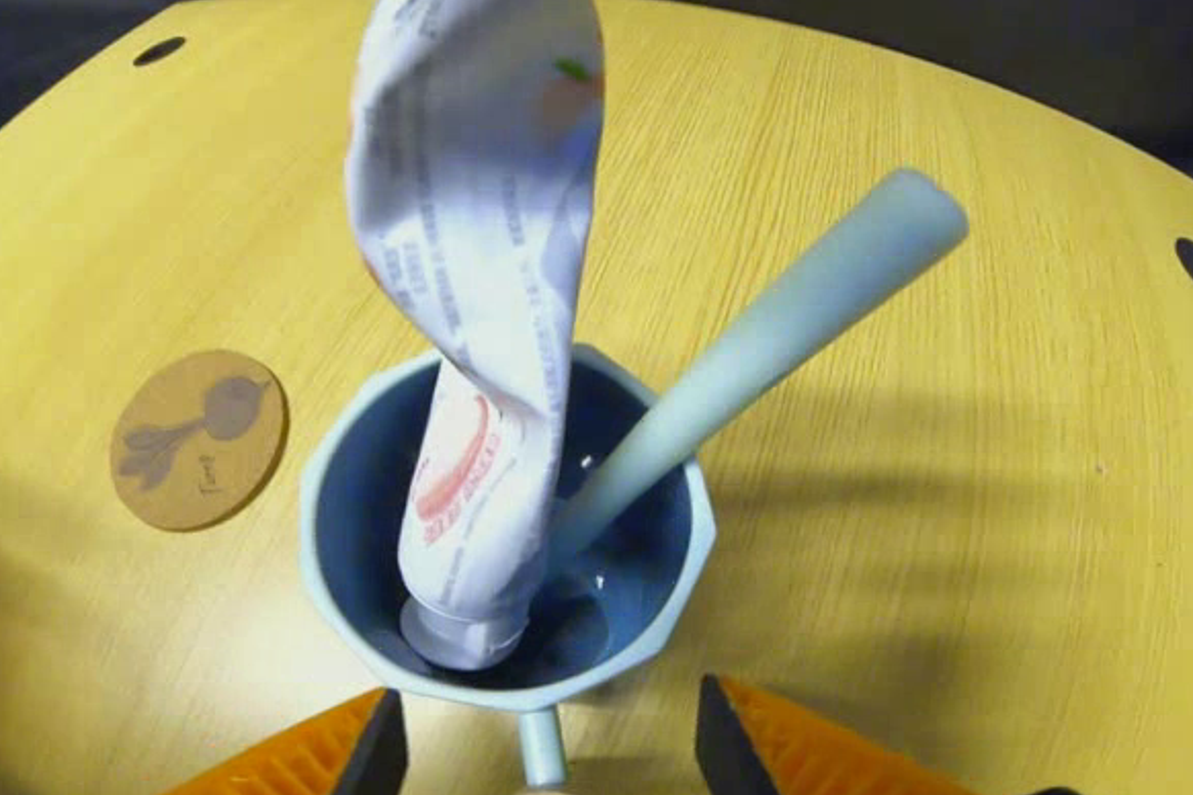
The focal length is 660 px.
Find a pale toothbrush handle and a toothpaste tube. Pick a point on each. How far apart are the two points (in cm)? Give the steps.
Pale toothbrush handle: pixel (902, 226), depth ≈ 6.6 cm
Toothpaste tube: pixel (484, 82), depth ≈ 6.9 cm
Offset in the image plane ≈ 5.3 cm
Depth offset = 6.9 − 6.6 = 0.3 cm
Total distance = √(offset in the image plane² + depth offset²) = √(5.3² + 0.3²) = 5.3 cm
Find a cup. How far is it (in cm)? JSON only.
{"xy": [347, 519], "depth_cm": 12.7}
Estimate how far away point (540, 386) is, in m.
0.086
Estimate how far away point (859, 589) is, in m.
0.185
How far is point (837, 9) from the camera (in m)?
0.343
